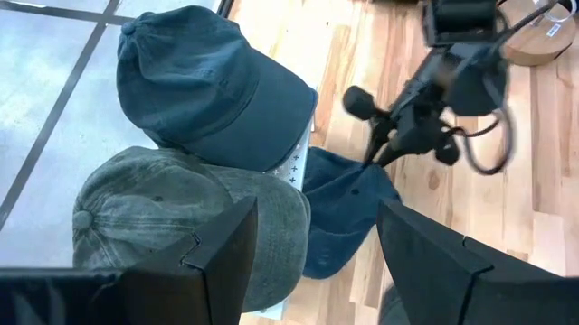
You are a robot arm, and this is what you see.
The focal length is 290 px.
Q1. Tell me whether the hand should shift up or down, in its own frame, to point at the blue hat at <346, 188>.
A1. Down

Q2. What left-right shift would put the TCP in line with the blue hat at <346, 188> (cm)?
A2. Right 7.7 centimetres

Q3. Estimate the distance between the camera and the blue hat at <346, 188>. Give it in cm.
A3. 46.9 centimetres

